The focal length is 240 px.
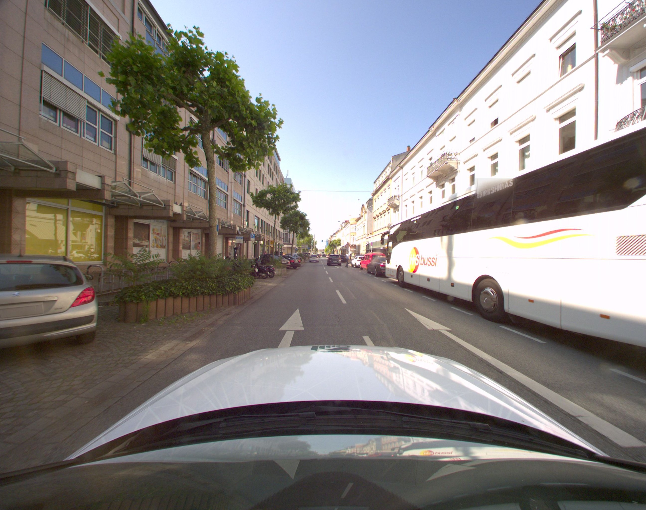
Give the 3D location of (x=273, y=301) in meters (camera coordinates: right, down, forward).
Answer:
(-1.80, 1.59, 8.05)

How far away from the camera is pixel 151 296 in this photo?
222 inches

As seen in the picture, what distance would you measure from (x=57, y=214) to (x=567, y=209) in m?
18.4

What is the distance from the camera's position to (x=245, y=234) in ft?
97.0

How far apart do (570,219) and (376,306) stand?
15.2ft

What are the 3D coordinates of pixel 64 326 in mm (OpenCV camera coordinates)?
(-3908, 1076, 3595)

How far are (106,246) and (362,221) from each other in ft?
195

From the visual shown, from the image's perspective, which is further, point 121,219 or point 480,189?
point 121,219

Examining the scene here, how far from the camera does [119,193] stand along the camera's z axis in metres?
10.4

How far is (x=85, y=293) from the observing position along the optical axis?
3936 mm

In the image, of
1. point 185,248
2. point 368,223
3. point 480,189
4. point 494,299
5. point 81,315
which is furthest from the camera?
point 368,223

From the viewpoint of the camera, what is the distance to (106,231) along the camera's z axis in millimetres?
13193

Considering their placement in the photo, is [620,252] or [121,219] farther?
[121,219]

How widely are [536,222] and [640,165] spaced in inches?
62.4

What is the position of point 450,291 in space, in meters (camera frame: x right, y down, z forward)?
(3.82, 1.17, 7.50)

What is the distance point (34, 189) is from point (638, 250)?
14.6 meters

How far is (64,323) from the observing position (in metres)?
3.58

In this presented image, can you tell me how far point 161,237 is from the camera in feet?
59.1

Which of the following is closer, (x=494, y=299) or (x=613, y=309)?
(x=613, y=309)

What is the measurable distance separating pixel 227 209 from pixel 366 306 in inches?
1057

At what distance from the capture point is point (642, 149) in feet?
10.5

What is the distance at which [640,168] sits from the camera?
319cm

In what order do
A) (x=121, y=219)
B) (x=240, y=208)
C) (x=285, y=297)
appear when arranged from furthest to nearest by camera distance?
(x=240, y=208), (x=121, y=219), (x=285, y=297)
